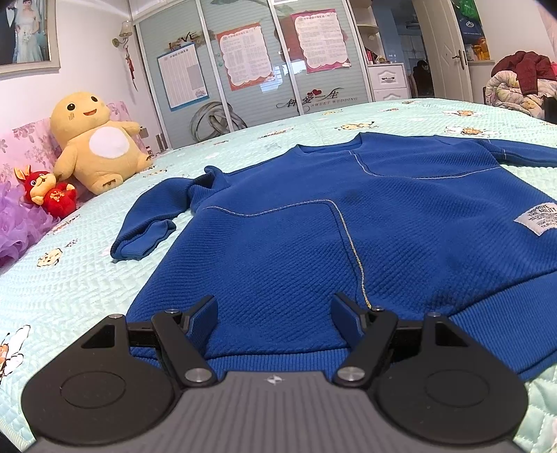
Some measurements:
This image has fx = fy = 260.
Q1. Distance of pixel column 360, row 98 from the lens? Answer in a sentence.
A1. From where the picture was taken, pixel column 360, row 98 is about 2083 mm away.

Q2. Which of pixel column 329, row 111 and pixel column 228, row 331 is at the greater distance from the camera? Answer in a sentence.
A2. Of pixel column 329, row 111 and pixel column 228, row 331, the one with the larger depth is pixel column 329, row 111.

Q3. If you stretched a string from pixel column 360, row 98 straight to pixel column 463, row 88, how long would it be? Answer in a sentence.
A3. Measured point to point, pixel column 360, row 98 and pixel column 463, row 88 are 1213 mm apart.

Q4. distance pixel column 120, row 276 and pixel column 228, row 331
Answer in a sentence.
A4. The distance separating pixel column 120, row 276 and pixel column 228, row 331 is roughly 187 mm.

